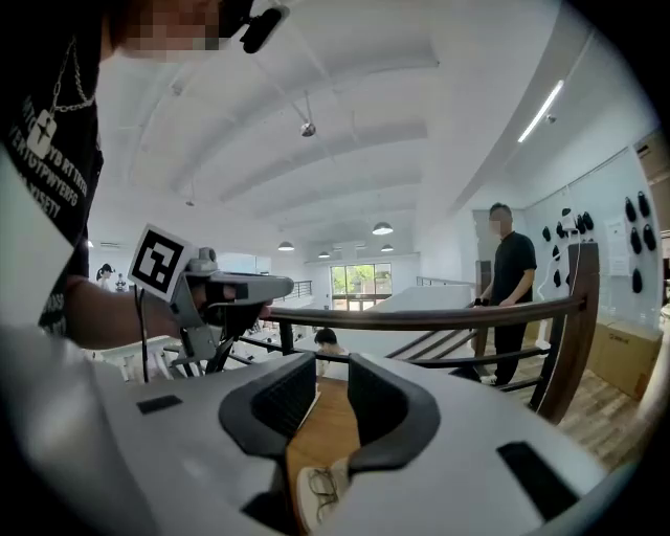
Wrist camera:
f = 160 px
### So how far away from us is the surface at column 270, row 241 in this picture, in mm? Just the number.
5787

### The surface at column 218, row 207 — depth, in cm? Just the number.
413.0

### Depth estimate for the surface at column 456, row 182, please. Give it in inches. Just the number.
62.1

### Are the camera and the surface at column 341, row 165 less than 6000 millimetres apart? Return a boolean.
True

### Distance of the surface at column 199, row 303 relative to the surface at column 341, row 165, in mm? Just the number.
3814

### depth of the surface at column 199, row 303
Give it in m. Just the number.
0.159

